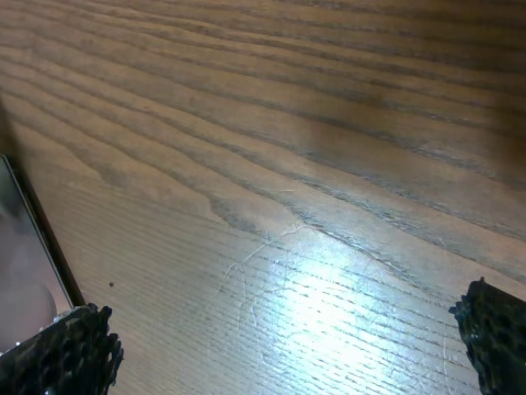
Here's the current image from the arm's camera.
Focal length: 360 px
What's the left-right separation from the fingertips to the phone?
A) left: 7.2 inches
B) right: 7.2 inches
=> A)
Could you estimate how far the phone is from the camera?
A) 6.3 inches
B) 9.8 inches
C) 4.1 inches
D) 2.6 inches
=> B)
